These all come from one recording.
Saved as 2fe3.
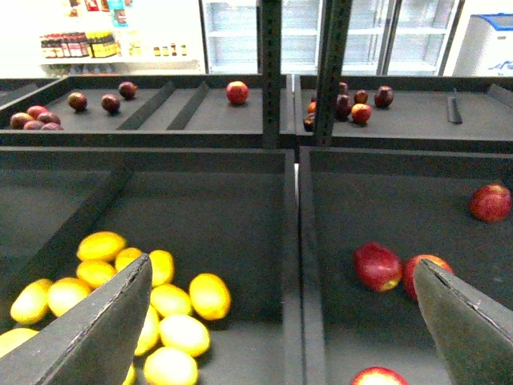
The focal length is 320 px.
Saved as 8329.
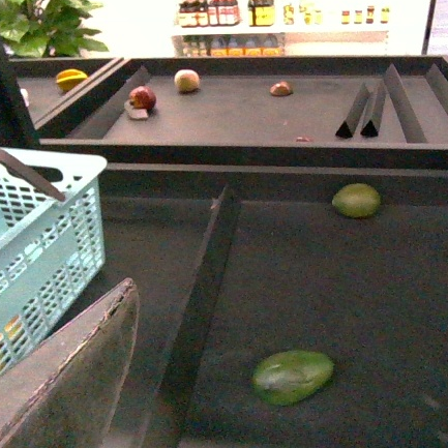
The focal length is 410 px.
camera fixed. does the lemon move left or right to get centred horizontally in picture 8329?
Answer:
left
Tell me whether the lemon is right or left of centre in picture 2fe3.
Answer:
left
